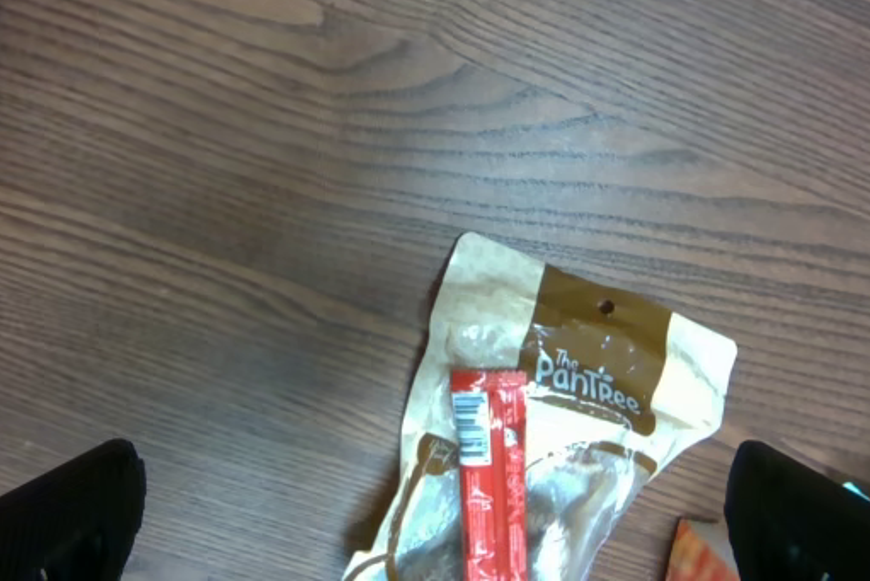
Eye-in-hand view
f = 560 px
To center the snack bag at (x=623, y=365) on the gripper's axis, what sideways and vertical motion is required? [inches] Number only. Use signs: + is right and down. (+3.6, +3.1)
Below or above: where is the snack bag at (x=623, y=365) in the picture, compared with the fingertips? Above.
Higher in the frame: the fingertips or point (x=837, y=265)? Point (x=837, y=265).
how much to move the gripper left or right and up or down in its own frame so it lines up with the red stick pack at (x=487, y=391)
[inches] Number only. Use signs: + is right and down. (+1.1, +3.2)
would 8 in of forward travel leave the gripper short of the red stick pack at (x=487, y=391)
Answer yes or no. No.
